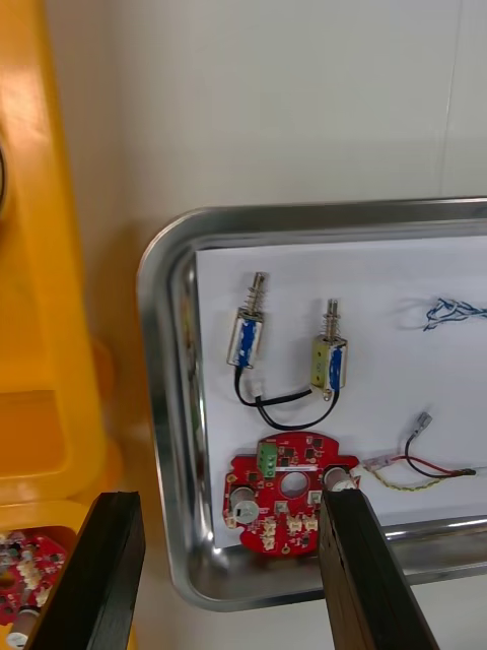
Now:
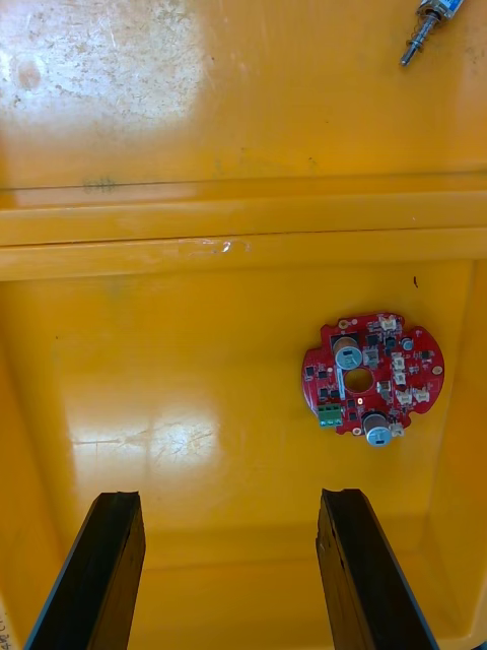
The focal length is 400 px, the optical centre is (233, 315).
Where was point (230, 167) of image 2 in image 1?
out of view
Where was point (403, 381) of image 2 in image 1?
[35, 585]
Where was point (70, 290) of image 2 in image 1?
out of view
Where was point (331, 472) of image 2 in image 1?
out of view
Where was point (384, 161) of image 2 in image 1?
out of view
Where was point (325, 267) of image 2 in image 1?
out of view
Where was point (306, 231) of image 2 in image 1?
out of view
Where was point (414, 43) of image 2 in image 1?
out of view
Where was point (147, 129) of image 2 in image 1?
out of view
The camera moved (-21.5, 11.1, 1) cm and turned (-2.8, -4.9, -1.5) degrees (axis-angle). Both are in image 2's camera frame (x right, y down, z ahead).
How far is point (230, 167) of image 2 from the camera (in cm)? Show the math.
Same point in image 1: out of view, so can't triangulate
Estimated depth ~ 22.2 cm
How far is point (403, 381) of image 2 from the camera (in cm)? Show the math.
Same point in image 1: (35, 585)
Lens distortion: small
Corrected for the turn = (35, 585) rotated by (2.8, 4.9, 1.5) degrees = (75, 544)
Parallax in x = 75 - 403 = -328 px
Pixels from centre = 75 - 233 = -158 px
Depth = (focal length * move right - pixels from centre * move ahead) / parallax = (400 * (-21.5) - (-158) * 1) / (-328) = (-8600 - (-158)) / (-328) = -8442 / (-328) = 25.7 cm
